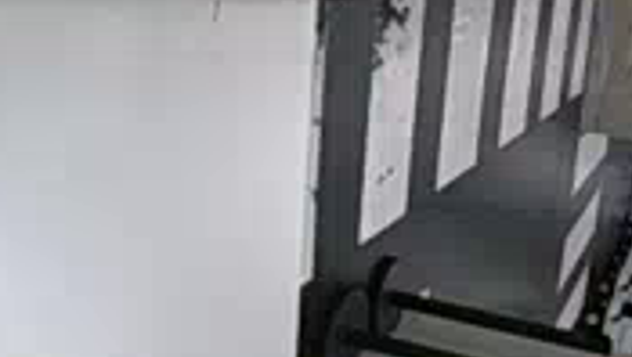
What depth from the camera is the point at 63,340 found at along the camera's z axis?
1.687 ft

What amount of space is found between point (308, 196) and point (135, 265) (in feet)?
6.093

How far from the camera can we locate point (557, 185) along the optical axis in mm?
5995

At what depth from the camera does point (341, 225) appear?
8.681 ft

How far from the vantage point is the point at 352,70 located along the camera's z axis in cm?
246.6

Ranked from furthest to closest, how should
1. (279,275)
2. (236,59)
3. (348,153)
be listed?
1. (348,153)
2. (279,275)
3. (236,59)

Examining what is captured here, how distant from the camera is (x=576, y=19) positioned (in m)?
5.451

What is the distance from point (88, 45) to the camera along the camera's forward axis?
481 millimetres

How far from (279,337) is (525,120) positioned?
13.429 feet

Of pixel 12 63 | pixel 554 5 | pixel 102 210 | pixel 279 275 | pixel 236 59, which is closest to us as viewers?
pixel 12 63

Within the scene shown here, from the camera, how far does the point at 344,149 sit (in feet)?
8.359

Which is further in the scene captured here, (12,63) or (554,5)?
(554,5)

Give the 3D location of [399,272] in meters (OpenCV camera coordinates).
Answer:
(0.345, 0.381, 3.201)

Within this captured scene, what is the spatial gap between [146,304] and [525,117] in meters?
4.250

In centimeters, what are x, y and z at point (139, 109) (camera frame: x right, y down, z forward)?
(-10.8, -4.4, 53.0)

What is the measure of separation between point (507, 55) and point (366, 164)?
1.638 meters

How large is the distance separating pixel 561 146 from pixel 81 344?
18.534 feet

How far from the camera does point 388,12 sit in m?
2.627

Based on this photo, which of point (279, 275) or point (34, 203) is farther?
point (279, 275)

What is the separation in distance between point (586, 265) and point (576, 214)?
174.2 centimetres

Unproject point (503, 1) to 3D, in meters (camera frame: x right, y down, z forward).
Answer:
(0.928, -0.882, 3.770)

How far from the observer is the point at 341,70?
7.942 ft

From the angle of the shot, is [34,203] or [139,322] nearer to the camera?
[34,203]
